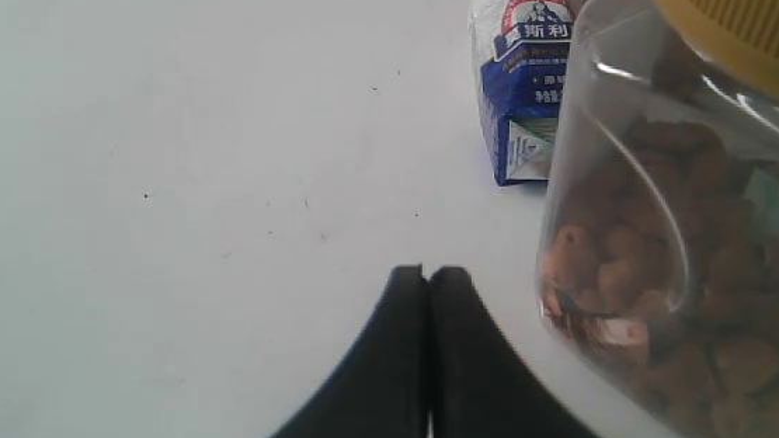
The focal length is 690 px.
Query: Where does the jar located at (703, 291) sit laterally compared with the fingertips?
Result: 2.4 inches right
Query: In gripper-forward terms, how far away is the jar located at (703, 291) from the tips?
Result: approx. 1.3 inches
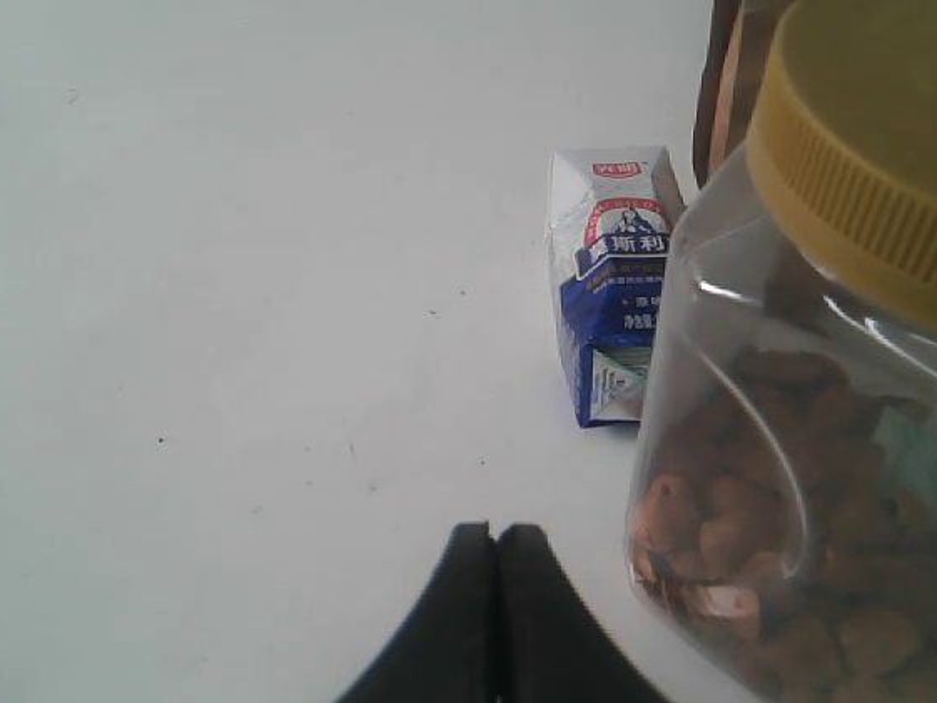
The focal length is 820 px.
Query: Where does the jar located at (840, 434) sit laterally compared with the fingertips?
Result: 2.2 inches right
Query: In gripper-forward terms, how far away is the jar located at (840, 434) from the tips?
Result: approx. 0.9 inches
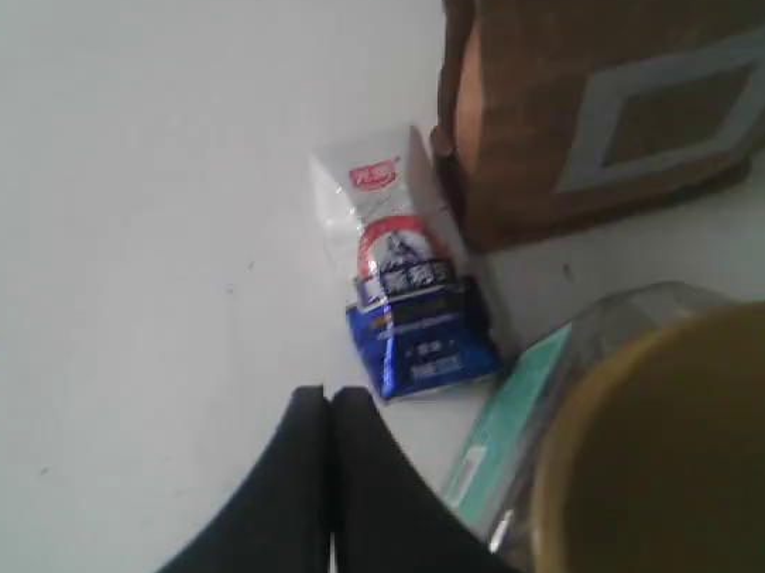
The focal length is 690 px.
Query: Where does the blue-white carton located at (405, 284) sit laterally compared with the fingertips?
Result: 1.1 inches right
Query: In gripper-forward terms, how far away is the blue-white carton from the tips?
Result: approx. 5.1 inches
